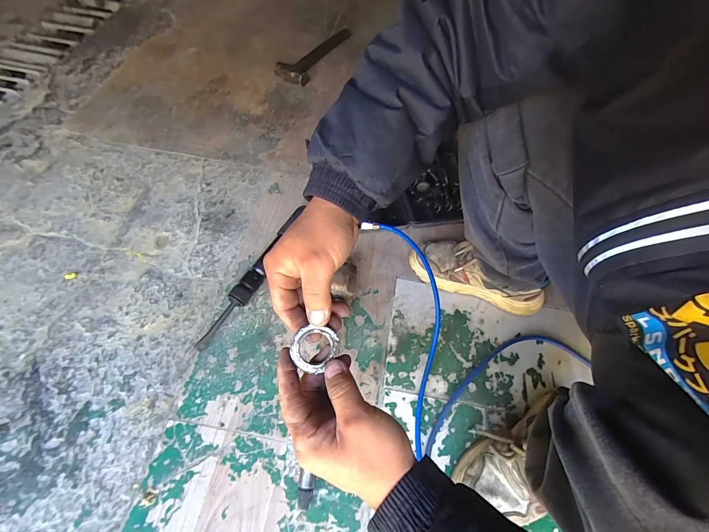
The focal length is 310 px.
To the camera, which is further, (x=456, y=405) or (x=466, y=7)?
(x=456, y=405)

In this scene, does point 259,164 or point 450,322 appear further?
point 259,164

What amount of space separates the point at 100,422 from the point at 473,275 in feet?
2.353

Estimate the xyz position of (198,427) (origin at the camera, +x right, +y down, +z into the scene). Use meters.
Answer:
(-0.265, 0.274, 0.521)

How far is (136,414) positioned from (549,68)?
728 mm

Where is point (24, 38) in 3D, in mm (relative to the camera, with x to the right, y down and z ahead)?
(-1295, -892, 1201)

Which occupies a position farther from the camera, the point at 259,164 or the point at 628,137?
the point at 259,164

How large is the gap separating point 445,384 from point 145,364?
561mm

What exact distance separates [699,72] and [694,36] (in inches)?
0.69

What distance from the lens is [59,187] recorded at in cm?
78.0

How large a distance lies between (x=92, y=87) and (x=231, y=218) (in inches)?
31.64

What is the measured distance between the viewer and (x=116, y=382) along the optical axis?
0.549 m

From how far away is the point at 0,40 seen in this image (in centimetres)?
116.7

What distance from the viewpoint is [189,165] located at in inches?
33.24

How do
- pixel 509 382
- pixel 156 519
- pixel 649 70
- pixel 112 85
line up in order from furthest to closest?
pixel 112 85 → pixel 509 382 → pixel 156 519 → pixel 649 70

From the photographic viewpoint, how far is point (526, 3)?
0.708ft

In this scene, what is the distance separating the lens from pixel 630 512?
16.9cm

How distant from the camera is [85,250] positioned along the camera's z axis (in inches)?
27.15

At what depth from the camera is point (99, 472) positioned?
1.588ft

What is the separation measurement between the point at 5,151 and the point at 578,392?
52.99 inches

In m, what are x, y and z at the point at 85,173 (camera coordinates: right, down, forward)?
(-0.708, -0.245, 0.807)

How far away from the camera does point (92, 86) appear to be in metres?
1.031

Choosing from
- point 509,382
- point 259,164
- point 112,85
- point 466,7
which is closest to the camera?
point 466,7
